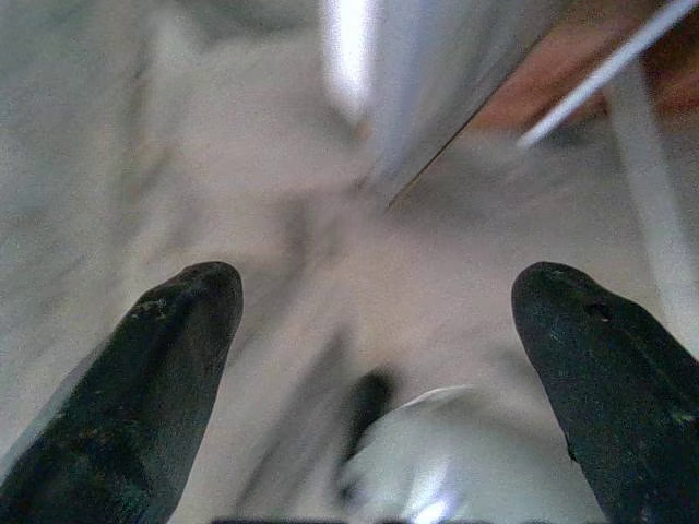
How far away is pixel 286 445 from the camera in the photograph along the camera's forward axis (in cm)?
58.7

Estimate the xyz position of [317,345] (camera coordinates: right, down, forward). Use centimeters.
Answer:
(-5.1, 12.0, 63.8)

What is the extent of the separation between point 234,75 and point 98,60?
0.265 meters

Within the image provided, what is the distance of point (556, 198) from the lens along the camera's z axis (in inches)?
29.74

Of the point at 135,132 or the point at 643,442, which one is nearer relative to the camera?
the point at 643,442

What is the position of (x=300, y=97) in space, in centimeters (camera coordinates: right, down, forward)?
(-9.2, -29.5, 78.3)

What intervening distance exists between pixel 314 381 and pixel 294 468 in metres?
0.114

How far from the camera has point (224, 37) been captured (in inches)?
32.12

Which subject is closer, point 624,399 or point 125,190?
point 624,399

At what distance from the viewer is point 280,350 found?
63.7 centimetres

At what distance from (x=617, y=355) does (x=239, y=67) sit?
0.858 meters

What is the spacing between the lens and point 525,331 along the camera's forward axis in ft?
0.335

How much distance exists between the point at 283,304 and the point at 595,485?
610mm

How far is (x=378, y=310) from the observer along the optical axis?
0.655m

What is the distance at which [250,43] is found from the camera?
811 mm

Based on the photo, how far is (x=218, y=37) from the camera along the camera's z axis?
81.6 cm

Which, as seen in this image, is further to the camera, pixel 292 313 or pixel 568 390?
pixel 292 313

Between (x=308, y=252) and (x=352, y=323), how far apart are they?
134 millimetres

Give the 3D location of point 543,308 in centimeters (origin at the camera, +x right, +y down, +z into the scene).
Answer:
(4.0, 1.0, 9.2)

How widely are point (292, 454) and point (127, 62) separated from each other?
75.2 cm

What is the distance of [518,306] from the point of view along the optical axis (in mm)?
109

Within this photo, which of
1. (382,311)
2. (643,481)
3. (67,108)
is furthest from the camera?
(67,108)

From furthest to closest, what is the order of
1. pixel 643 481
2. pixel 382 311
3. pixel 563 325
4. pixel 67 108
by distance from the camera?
pixel 67 108 → pixel 382 311 → pixel 563 325 → pixel 643 481
